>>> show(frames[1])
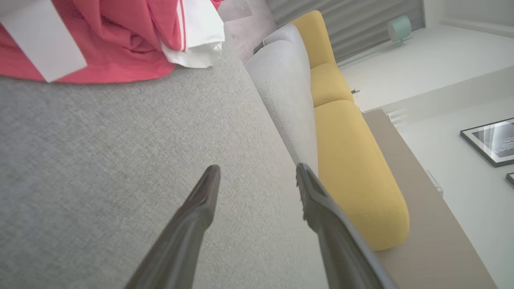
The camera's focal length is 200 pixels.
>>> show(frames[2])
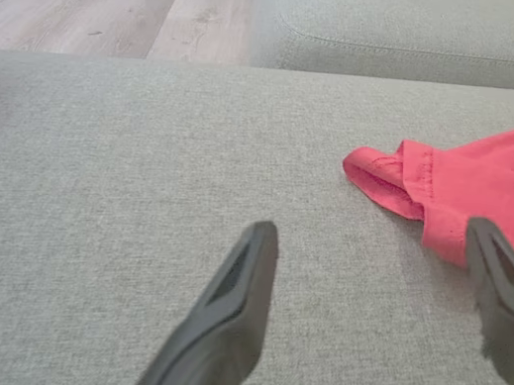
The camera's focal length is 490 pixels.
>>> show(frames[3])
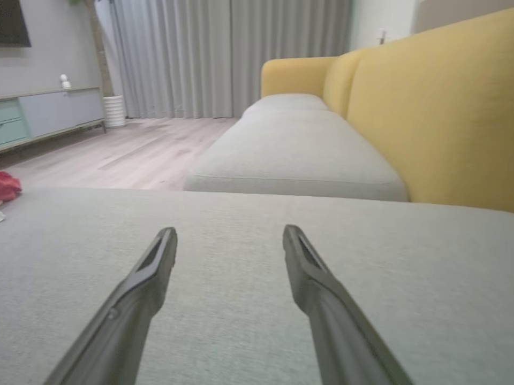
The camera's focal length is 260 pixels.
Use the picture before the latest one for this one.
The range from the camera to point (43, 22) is 55.6 inches.
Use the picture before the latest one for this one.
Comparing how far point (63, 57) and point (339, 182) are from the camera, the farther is point (63, 57).
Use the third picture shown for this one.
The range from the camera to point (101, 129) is 124.3 inches.
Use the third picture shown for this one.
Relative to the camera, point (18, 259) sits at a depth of 10.6 inches.
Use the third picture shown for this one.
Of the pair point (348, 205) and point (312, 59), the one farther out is point (312, 59).
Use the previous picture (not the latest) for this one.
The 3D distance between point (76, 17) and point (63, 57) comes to 45.7 inches.
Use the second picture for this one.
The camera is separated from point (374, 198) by 10.4 inches.
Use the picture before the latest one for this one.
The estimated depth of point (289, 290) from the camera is 8.6 inches.
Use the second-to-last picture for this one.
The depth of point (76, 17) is 57.9 inches.
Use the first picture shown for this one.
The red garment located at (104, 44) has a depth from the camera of 5.0 inches.
